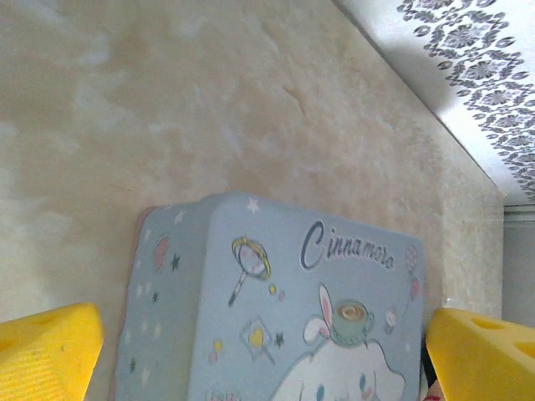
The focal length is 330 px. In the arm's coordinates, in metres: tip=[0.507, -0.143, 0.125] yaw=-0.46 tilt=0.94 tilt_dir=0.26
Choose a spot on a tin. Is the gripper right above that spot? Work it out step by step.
Tin: at (292, 302)
Going straight down, the gripper lands at: (204, 305)
Error right in the picture ≈ 0.043 m
Error up in the picture ≈ -0.004 m
Picture right, in the arm's axes = (cos(yaw), sin(yaw)) = (cos(-0.46), sin(-0.46)) = (0.896, -0.444)
Picture up, in the arm's axes = (-sin(yaw), cos(yaw)) = (0.444, 0.896)
Move = error right × picture right + error up × picture up = 0.043 × (0.896, -0.444) + (-0.004) × (0.444, 0.896) = (0.037, -0.023) m
Target = tip + move = (0.507, -0.143) + (0.037, -0.023) = (0.544, -0.166) m
Length of the move = √(0.037² + (-0.023)²) = 0.044 m
Lined up (within 0.02 m)? 0.044 ≥ 0.02, so no
